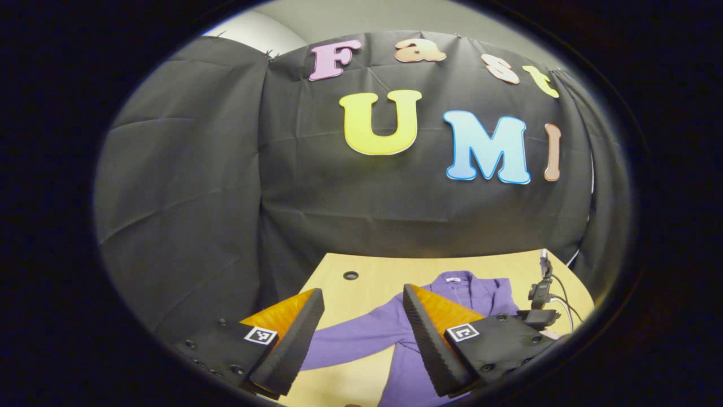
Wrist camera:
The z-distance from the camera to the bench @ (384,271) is 73 centimetres.
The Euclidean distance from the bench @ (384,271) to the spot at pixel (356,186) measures 46 centimetres.
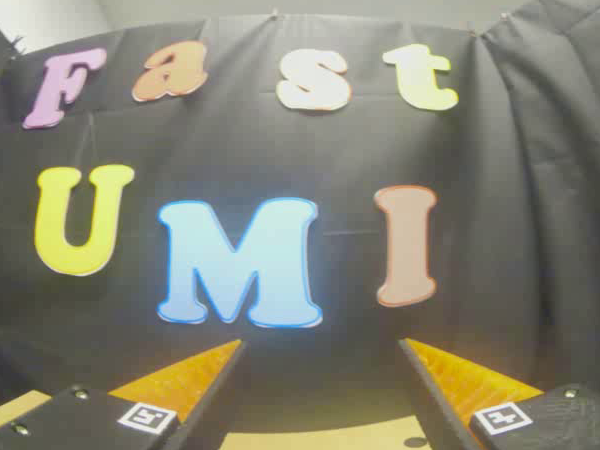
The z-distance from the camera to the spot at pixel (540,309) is 64 centimetres.
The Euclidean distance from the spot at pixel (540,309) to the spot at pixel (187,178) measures 97 centimetres.
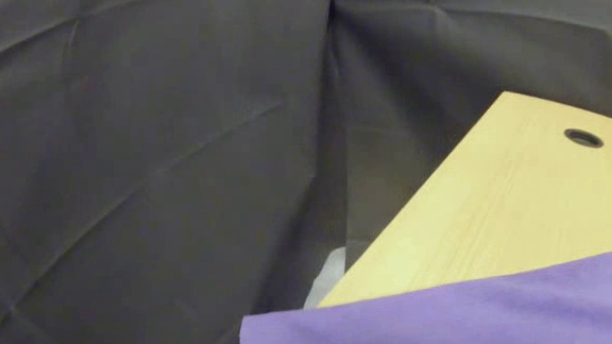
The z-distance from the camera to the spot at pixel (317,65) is 86 centimetres.
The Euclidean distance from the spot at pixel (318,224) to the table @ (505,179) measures 68 centimetres.
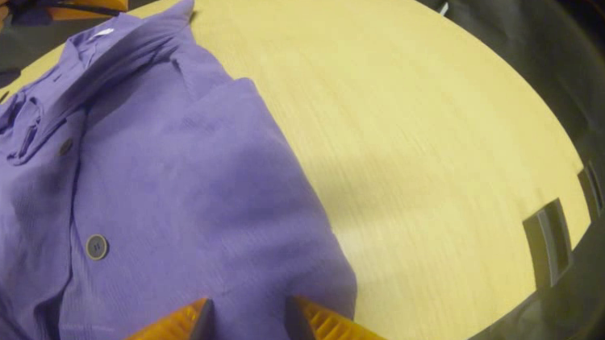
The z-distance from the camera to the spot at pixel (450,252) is 14 centimetres.
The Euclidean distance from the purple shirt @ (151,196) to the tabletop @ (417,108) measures 23 centimetres.
